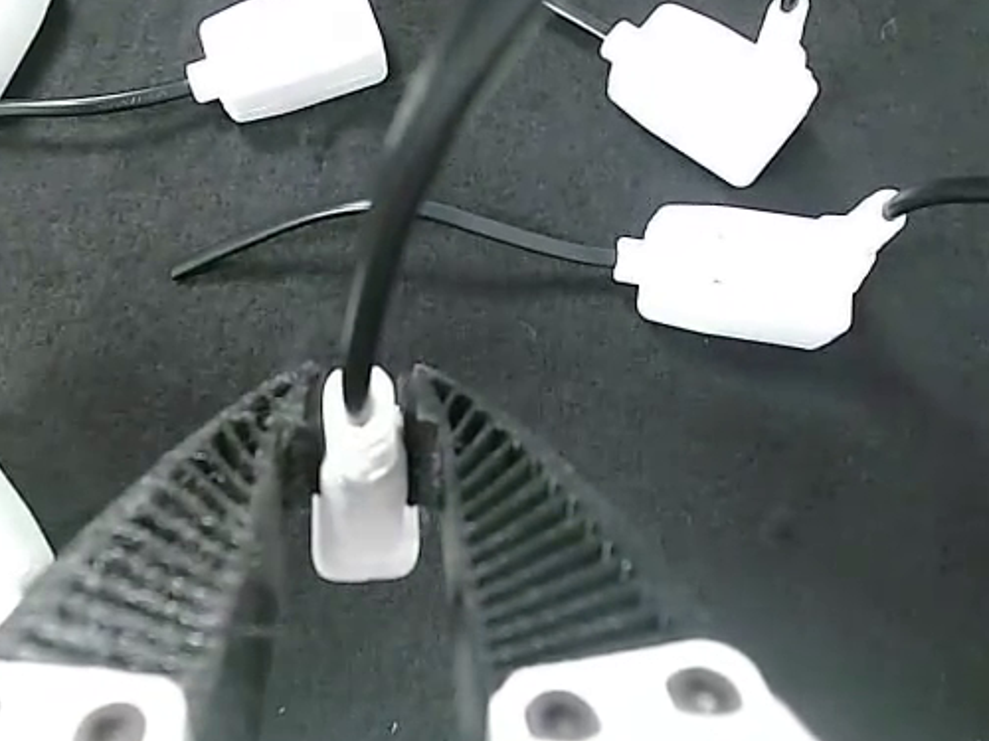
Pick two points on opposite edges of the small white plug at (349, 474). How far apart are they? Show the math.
Actual size ≈ 1.2 cm
Edges: (319, 474), (406, 474)
Size in pixels = 406 - 319 = 87 px
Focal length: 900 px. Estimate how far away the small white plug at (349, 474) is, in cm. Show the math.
Distance from the camera = focal length × actual size / size in pixels = 900 × 1.2 / 87 = 12.4 cm
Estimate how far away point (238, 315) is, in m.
0.247
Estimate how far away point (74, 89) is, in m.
0.275
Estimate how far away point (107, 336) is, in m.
0.249
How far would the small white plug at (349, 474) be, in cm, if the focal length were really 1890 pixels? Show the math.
Distance from the camera = focal length × actual size / size in pixels = 1890 × 1.2 / 87 = 26.1 cm
